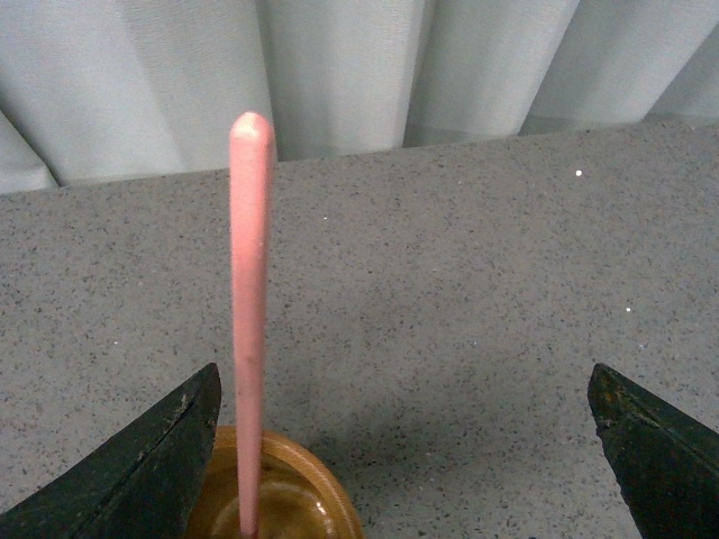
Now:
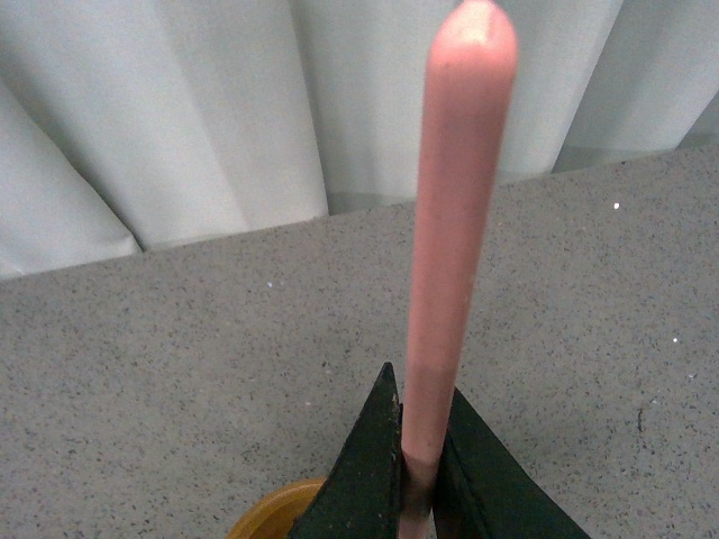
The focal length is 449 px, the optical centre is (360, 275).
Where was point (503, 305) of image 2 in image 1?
[458, 266]
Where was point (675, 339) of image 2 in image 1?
[629, 309]
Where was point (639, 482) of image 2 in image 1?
[585, 450]
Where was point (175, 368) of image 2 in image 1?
[88, 317]
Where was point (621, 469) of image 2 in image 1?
[568, 437]
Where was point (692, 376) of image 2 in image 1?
[642, 346]
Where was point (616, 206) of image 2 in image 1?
[578, 173]
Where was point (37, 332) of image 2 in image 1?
out of view
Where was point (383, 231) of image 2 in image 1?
[335, 182]
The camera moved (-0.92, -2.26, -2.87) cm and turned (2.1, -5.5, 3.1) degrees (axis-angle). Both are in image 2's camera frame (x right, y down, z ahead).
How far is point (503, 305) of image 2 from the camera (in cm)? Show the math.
In image 1: (458, 266)
Lens distortion: small
With the camera's turn undone = (458, 266) rotated by (-2.1, 5.5, -3.1) degrees = (504, 276)
Parallax in y = 276 - 305 = -29 px
Pixels from centre = 276 - 275 = 1 px
Depth = (focal length * move down - pixels from centre * move ahead) / parallax = (449 * (-2.26) - 1 * (-2.87)) / (-29) = (-1014.74 - (-2.87)) / (-29) = -1011.87 / (-29) = 34.9 cm
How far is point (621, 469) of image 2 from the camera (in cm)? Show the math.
In image 1: (568, 437)
Lens distortion: small
With the camera's turn undone = (568, 437) rotated by (-2.1, 5.5, -3.1) degrees = (636, 451)
Parallax in y = 451 - 469 = -18 px
Pixels from centre = 451 - 275 = 176 px
Depth = (focal length * move down - pixels from centre * move ahead) / parallax = (449 * (-2.26) - 176 * (-2.87)) / (-18) = (-1014.74 - (-505.12)) / (-18) = -509.62 / (-18) = 28.3 cm
